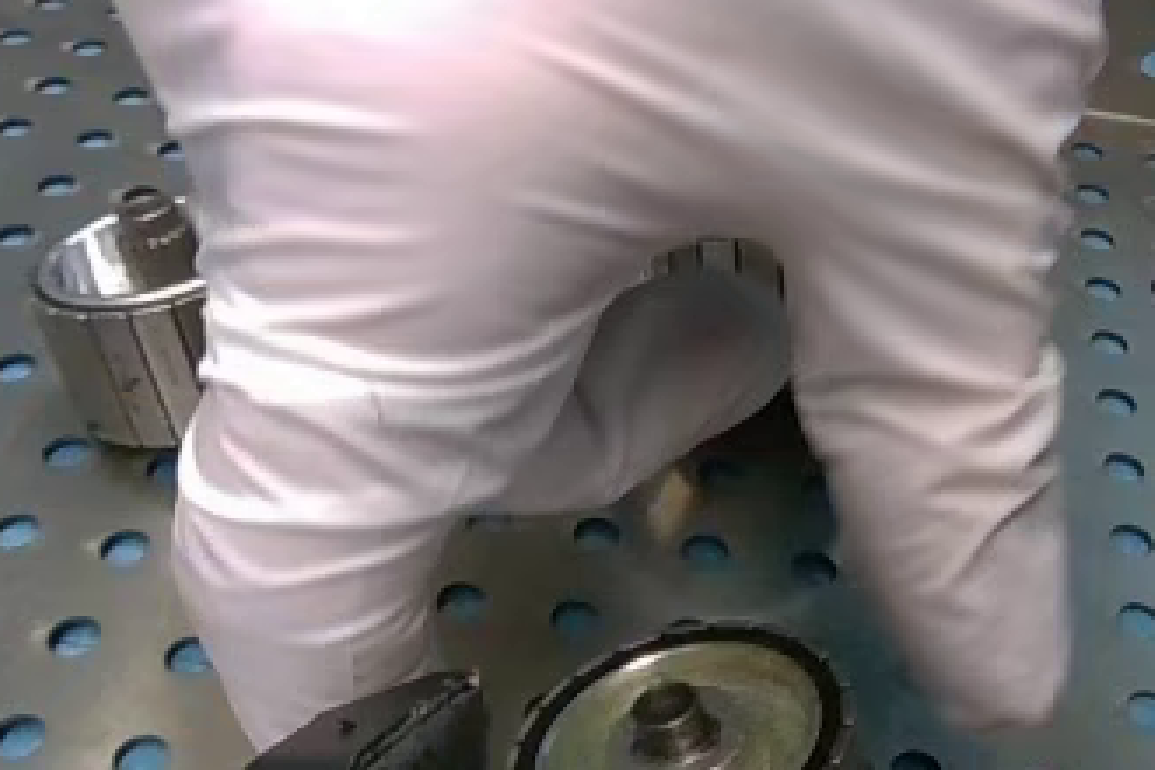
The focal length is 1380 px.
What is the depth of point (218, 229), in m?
0.109
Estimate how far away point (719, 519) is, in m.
0.187
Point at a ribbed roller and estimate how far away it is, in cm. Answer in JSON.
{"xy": [113, 285], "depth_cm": 18.6}
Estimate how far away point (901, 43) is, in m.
0.102
